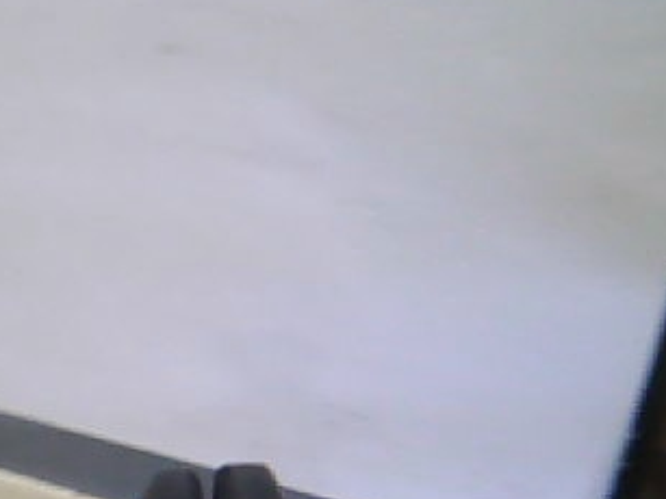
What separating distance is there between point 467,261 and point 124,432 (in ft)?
1.607

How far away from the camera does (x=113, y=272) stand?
1.126m

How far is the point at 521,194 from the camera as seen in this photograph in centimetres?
96.6

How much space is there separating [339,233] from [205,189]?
137 mm

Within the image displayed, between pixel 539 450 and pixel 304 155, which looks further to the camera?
pixel 539 450

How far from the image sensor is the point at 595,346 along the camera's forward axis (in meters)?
1.036

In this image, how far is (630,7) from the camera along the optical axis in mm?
859

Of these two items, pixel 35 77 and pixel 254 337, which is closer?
pixel 35 77

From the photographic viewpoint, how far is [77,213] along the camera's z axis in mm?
1095

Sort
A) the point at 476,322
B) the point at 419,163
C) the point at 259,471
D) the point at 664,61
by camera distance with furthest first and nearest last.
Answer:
the point at 476,322, the point at 419,163, the point at 664,61, the point at 259,471

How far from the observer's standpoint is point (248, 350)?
3.744 ft

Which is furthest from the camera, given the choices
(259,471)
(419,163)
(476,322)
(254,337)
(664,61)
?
(254,337)

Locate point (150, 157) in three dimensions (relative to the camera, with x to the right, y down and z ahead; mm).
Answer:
(-177, -90, 1035)

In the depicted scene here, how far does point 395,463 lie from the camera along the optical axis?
1.181 m

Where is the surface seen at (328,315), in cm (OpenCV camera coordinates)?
(-0.5, 6.7, 108.9)

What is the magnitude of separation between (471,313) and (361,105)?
235mm

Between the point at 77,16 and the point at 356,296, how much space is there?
379mm

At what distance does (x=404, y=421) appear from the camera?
1144 mm

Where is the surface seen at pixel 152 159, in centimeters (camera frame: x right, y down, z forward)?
(-17.5, -8.8, 103.6)

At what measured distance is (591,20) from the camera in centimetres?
87.1

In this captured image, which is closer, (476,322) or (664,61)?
(664,61)

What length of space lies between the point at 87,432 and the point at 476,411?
1.551 ft

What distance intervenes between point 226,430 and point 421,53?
0.515 m
